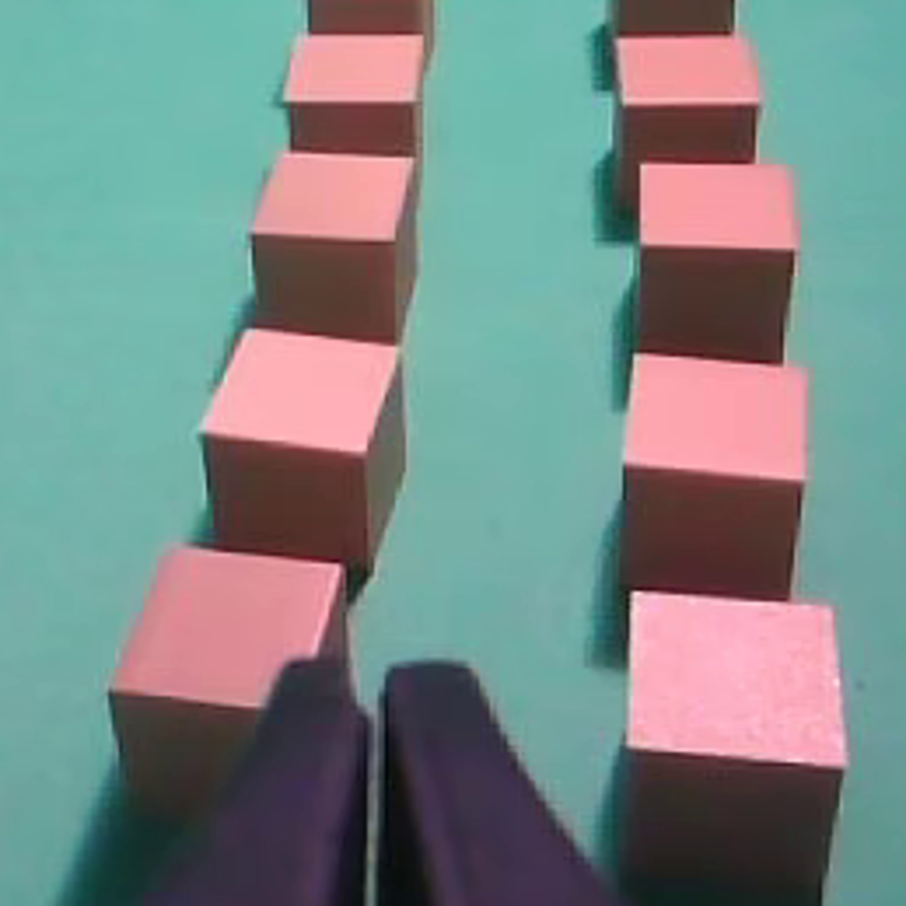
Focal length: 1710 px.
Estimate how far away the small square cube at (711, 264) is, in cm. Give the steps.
True size ≈ 3.0 cm
Opposite edges: (638, 264), (795, 264)
Apparent size = 795 − 638 = 157 px
Distance = focal length × true size ÷ apparent size = 1710 × 3.0 ÷ 157 = 32.7 cm
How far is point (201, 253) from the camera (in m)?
0.39
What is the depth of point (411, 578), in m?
0.31
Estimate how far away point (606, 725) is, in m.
0.28
